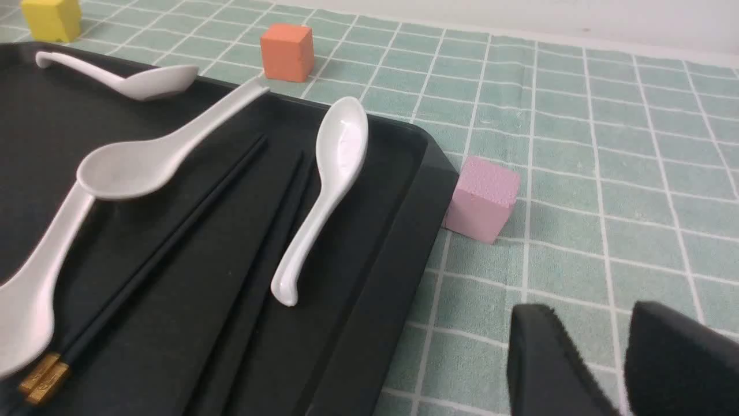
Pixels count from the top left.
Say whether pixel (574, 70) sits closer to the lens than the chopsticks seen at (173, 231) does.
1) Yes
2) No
2) No
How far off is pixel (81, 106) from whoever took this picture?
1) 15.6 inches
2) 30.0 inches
1) 15.6 inches
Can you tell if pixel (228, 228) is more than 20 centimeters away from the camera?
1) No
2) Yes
2) Yes
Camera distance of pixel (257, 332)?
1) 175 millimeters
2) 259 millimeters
2) 259 millimeters
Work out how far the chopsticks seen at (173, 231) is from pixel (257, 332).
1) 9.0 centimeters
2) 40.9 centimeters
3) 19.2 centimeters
1) 9.0 centimeters
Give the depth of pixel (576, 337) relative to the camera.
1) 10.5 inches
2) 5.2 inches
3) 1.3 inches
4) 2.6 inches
1) 10.5 inches
